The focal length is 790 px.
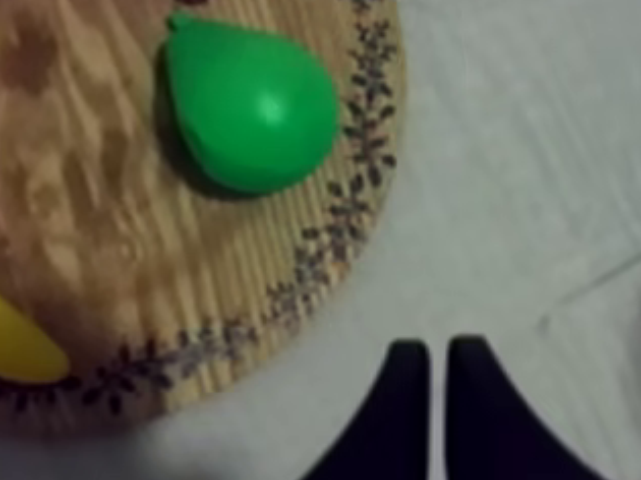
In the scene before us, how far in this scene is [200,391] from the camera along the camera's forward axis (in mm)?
335

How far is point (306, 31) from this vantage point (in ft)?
1.21

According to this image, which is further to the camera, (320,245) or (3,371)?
(320,245)

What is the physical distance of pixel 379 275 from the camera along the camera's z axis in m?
0.38

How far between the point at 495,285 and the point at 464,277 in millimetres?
18

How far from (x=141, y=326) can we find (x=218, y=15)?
0.15 meters

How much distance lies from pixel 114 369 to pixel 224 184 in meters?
0.09

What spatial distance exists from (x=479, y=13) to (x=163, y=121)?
185 mm

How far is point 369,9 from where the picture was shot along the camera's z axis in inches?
14.80

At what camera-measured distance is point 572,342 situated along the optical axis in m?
0.41

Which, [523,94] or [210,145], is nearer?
[210,145]

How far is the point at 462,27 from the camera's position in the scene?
41.0cm

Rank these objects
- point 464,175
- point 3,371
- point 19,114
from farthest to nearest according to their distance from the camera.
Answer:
point 464,175
point 19,114
point 3,371

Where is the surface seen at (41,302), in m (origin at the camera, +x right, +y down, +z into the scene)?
(-0.121, 0.027, 0.325)

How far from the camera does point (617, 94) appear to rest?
0.44m

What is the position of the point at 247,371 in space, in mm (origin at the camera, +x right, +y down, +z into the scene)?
(-33, 57, 342)

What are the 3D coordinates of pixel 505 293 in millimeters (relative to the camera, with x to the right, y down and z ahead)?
(95, 28, 400)

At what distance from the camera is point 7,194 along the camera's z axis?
1.071ft

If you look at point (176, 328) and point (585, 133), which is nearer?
point (176, 328)

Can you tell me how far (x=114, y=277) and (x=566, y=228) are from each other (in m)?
0.24

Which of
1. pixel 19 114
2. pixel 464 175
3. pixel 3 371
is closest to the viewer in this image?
pixel 3 371

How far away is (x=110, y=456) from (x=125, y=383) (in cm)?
3.6

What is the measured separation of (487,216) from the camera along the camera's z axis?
402 mm
